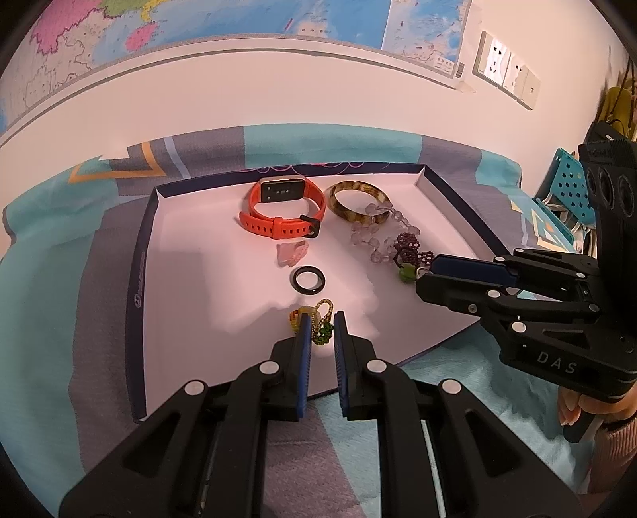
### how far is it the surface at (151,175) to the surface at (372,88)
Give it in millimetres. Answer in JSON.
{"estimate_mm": 293}

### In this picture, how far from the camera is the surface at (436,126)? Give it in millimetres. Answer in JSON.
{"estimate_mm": 322}

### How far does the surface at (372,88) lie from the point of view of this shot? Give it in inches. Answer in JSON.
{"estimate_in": 10.0}

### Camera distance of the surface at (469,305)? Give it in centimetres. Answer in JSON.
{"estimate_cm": 10.9}

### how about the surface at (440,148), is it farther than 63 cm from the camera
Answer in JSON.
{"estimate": false}

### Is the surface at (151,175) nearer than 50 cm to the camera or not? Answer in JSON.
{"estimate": true}

